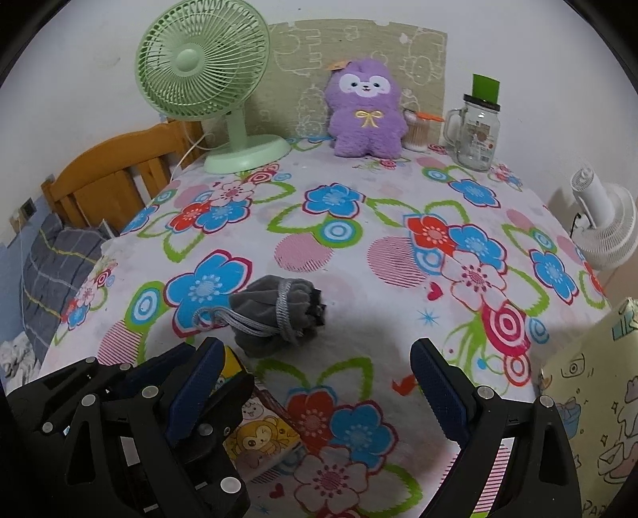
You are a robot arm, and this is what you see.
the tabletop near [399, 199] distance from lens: 11.0 inches
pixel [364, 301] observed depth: 7.2 inches
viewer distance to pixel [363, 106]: 13.0 inches
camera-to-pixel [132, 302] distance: 7.6 inches
